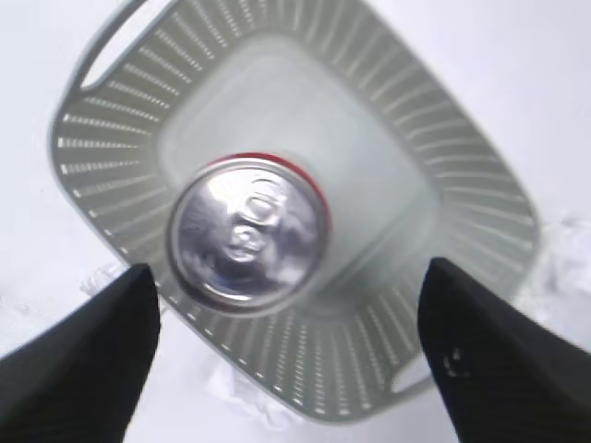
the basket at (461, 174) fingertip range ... 15.3 centimetres
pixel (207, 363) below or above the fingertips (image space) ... below
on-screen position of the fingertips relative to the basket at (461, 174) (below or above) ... below
